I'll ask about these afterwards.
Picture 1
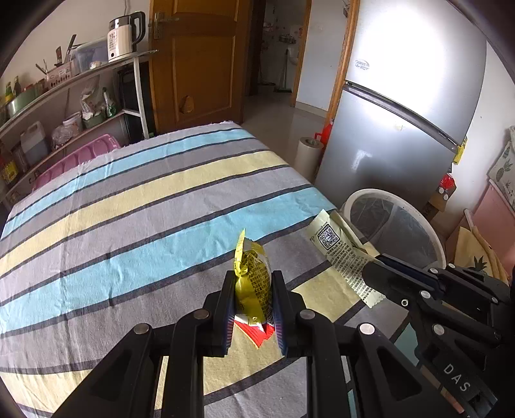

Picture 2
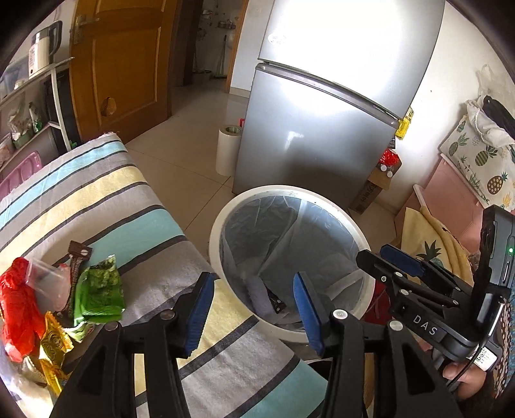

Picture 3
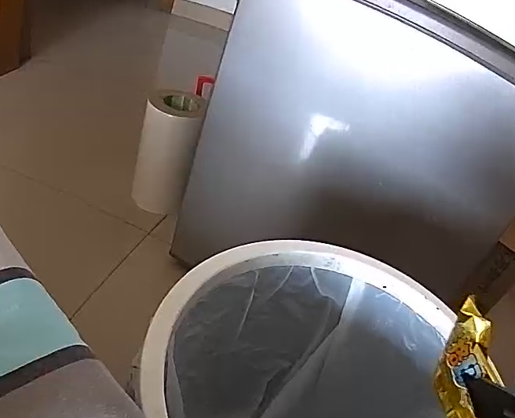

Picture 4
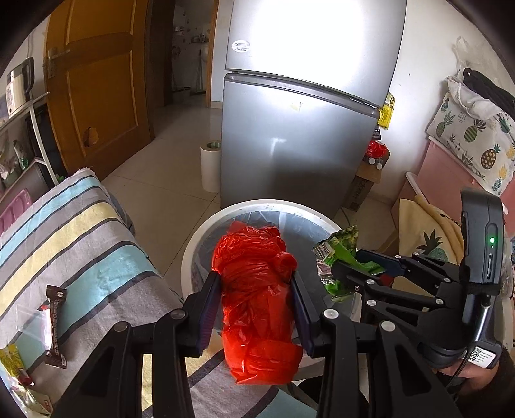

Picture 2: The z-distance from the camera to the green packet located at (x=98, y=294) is 4.4 inches.
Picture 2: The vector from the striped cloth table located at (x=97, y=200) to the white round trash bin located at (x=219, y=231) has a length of 6.6 inches.
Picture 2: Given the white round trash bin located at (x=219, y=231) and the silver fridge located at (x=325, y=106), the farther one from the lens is the silver fridge.
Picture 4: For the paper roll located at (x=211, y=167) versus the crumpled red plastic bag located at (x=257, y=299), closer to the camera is the crumpled red plastic bag.
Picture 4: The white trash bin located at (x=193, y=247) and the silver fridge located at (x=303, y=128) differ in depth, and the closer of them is the white trash bin.
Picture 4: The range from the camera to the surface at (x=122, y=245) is 7.2 inches.
